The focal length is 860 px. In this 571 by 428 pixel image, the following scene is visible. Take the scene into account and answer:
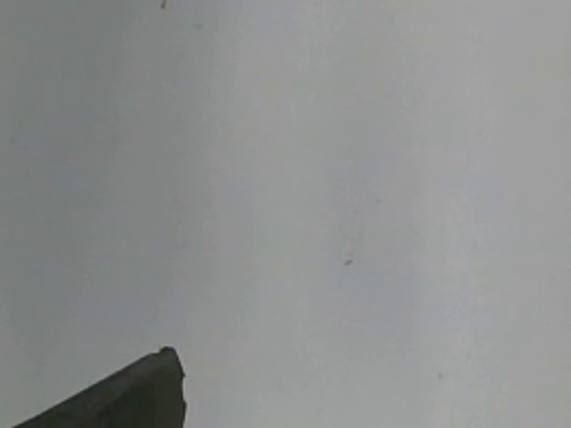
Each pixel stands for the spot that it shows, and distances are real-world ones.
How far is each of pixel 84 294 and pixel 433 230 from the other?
0.425 feet

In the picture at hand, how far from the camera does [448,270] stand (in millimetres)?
331

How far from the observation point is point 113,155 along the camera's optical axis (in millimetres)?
325

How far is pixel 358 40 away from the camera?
0.33m

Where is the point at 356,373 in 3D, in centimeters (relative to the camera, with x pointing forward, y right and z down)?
(32.6, 2.7, 6.1)

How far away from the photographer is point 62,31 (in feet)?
1.07

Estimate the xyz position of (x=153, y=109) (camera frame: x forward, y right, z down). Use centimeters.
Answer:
(32.7, -4.6, -3.7)

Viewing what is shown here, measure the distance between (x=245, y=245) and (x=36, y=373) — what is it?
8.5 cm

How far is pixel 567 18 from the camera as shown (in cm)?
34.1

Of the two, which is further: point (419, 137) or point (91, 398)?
point (419, 137)

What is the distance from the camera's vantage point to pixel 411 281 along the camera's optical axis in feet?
1.08

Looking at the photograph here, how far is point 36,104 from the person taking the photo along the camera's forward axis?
0.33 m

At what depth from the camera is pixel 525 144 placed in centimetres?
33.6

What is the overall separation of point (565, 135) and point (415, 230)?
74 millimetres

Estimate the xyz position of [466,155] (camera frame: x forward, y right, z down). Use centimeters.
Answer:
(33.4, 7.1, -2.3)

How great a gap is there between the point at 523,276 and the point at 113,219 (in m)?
0.16

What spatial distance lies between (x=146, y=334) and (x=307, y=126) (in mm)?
96

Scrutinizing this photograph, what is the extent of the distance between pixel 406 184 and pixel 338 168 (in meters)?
0.03

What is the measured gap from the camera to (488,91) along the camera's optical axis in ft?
1.10

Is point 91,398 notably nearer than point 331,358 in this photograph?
Yes
